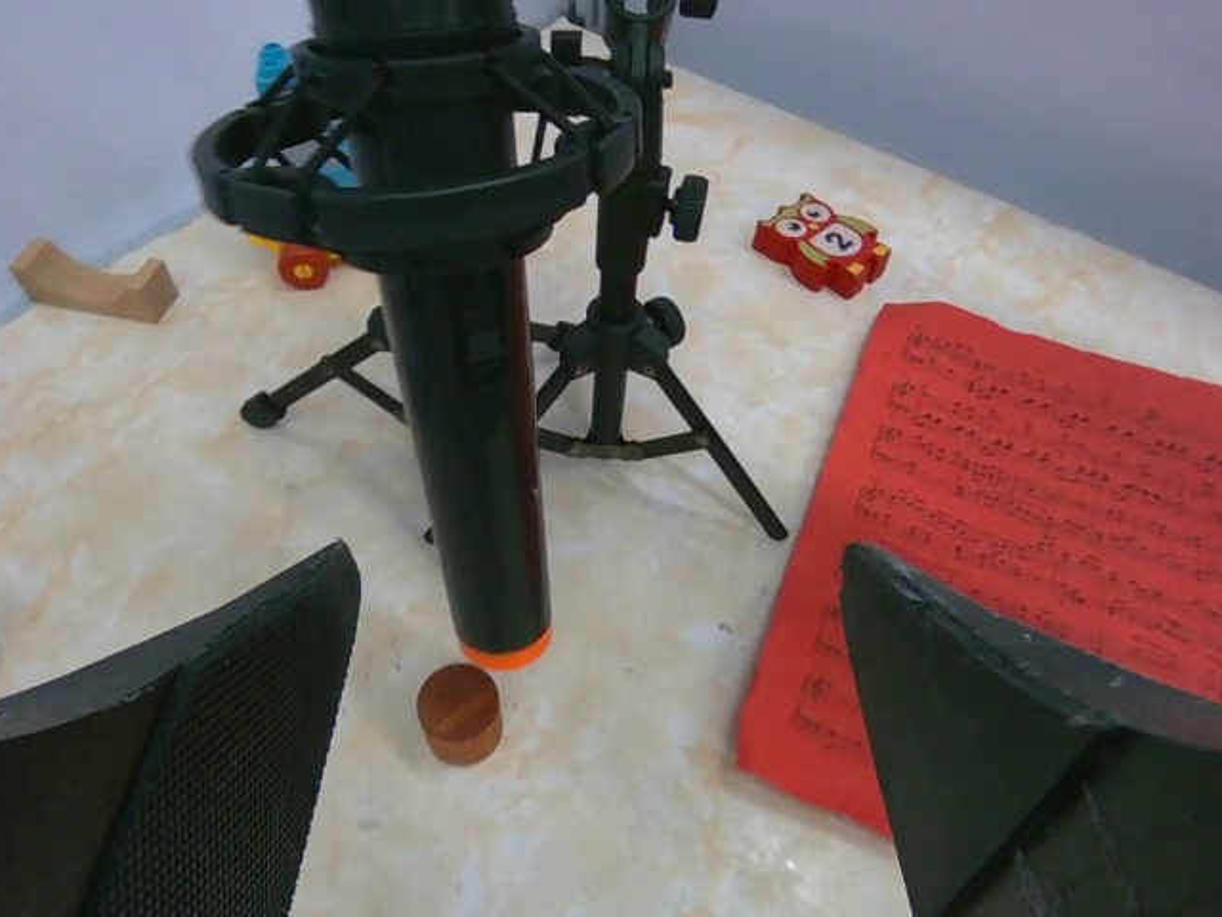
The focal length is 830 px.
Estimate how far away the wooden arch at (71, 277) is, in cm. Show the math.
True span ~ 8.5 cm
Edge pixels: (10, 267), (177, 295)
Span in pixels = sqrt((177 - 10)**2 + (295 - 267)**2) = 169 px
Distance = focal length * true span / span in pixels = 830 * 8.5 / 169 = 41.7 cm
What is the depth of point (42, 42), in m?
0.42
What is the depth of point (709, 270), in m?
0.49
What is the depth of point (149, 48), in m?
0.46
